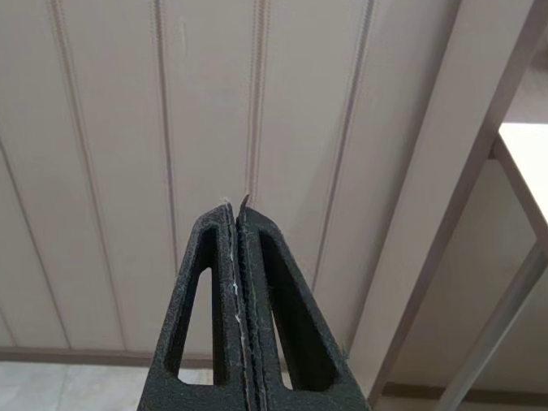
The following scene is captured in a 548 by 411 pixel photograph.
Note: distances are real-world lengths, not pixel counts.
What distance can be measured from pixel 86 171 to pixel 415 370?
728 mm

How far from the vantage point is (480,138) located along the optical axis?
512 millimetres

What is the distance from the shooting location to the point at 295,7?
1.984 feet

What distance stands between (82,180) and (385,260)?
46.4 centimetres

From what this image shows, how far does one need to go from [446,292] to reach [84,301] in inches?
24.39

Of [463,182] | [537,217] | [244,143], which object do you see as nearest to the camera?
[537,217]

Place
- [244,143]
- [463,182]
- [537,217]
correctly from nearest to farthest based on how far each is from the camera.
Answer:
[537,217]
[463,182]
[244,143]

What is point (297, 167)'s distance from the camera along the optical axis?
747mm

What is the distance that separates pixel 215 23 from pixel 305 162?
22.7cm

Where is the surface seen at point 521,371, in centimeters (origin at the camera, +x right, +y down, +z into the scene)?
(46.4, 31.8, 105.6)

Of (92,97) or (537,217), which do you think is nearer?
(537,217)

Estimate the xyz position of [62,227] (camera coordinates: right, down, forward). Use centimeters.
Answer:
(-33.3, 3.3, 79.0)

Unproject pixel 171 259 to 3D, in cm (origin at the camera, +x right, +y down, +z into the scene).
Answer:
(-17.1, 9.1, 85.9)

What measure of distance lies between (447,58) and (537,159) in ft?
0.592

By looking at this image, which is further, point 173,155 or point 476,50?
point 173,155

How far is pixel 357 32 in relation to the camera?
62.9 centimetres

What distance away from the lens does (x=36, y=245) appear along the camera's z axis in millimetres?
813

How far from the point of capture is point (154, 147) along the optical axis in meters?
0.709

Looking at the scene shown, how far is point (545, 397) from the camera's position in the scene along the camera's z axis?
110.1 cm

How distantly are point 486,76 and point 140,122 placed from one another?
40.0cm

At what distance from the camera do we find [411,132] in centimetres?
71.9

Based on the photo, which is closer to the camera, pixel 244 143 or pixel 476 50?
pixel 476 50

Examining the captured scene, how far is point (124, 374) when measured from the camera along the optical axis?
102.4 centimetres
